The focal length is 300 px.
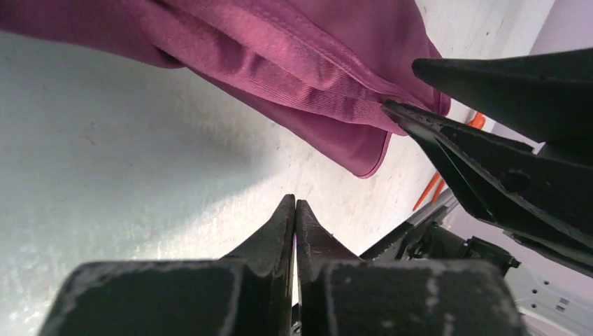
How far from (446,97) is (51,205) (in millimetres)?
215

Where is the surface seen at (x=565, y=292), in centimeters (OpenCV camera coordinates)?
(33.6, 15.5, 37.5)

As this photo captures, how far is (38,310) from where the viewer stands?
100mm

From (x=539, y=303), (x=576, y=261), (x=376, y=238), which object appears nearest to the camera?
(x=576, y=261)

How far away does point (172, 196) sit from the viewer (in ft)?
0.39

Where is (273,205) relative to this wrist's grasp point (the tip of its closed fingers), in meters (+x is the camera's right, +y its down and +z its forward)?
(-0.012, 0.003, 0.025)

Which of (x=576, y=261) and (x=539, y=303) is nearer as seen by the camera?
(x=576, y=261)

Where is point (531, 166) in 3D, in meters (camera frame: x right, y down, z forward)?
(0.081, -0.001, 0.103)

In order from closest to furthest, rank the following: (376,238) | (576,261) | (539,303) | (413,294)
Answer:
(413,294)
(576,261)
(376,238)
(539,303)

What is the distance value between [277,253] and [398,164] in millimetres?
251

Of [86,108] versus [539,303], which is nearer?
[86,108]

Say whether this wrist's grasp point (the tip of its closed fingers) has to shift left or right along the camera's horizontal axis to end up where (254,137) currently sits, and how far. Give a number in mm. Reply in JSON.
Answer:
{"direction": "left", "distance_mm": 18}

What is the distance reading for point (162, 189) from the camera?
115 mm

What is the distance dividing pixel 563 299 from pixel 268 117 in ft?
1.49

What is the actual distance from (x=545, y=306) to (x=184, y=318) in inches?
19.74

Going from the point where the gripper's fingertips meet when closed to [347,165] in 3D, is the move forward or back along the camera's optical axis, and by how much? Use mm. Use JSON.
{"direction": "forward", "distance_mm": 42}

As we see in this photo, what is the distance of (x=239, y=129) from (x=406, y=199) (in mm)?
305

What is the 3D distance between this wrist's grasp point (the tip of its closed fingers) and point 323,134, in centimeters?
3.9

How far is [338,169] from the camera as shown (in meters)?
0.21

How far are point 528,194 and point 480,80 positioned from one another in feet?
0.19

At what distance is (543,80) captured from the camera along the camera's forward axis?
112 mm

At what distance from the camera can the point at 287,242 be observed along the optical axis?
3.56 inches

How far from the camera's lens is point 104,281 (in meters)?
0.03

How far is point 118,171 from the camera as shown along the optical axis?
3.93 inches

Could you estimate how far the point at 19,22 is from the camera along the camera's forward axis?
0.207 ft

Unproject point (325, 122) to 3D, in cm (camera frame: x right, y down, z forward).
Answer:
(1.4, -2.4, 15.4)

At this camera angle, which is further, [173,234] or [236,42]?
[173,234]
